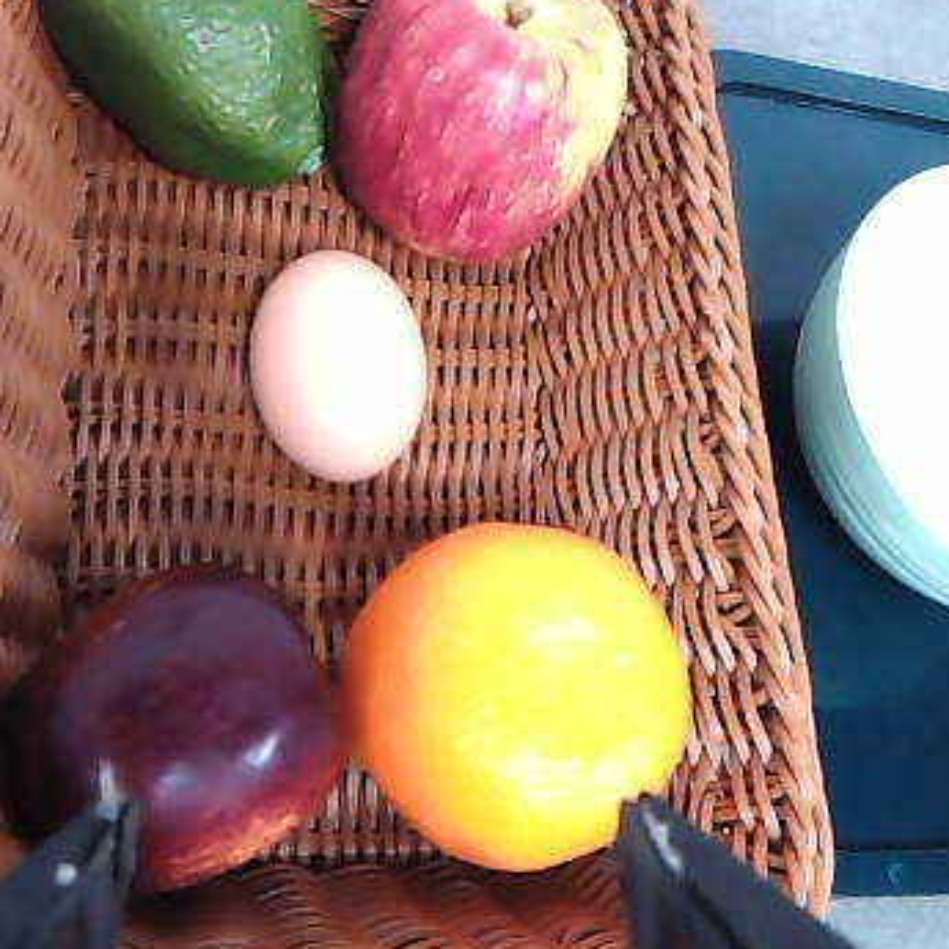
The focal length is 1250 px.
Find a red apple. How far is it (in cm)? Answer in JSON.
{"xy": [488, 94], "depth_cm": 29.3}
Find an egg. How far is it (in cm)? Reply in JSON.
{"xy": [339, 364], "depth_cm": 29.2}
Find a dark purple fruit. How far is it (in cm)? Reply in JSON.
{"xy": [193, 716], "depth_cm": 23.5}
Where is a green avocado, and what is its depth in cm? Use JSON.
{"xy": [182, 20], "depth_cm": 29.2}
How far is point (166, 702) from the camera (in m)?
0.235
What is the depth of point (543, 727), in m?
0.256
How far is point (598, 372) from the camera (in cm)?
33.9
